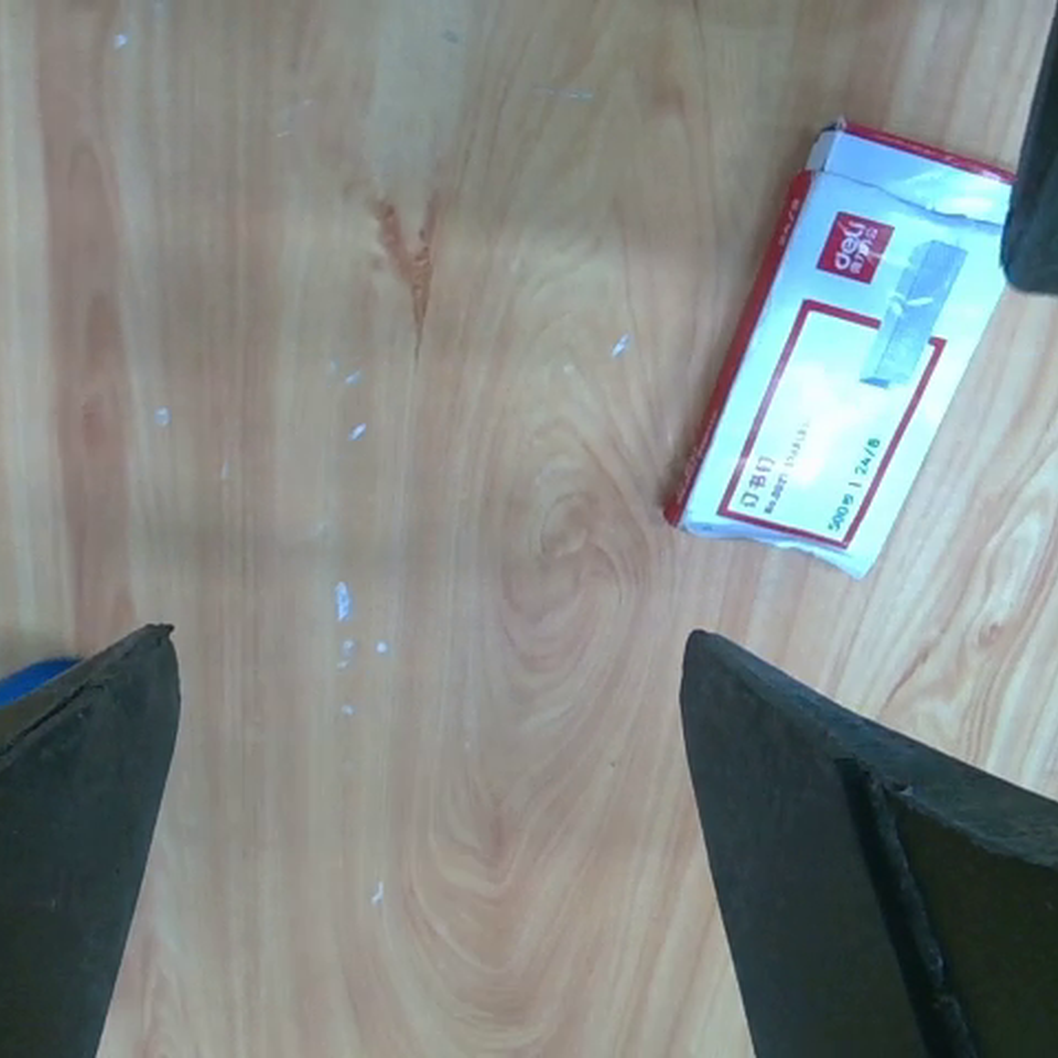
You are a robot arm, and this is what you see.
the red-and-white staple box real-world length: 7 cm
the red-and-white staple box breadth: 4 cm
